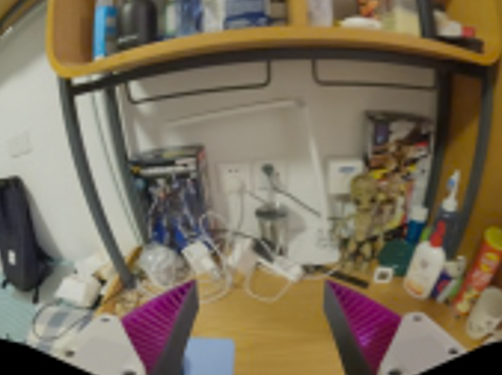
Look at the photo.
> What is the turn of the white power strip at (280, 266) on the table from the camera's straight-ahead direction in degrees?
approx. 46°
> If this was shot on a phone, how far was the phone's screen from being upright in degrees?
approx. 27°
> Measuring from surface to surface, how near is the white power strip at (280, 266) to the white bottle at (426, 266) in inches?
approx. 9.8 inches
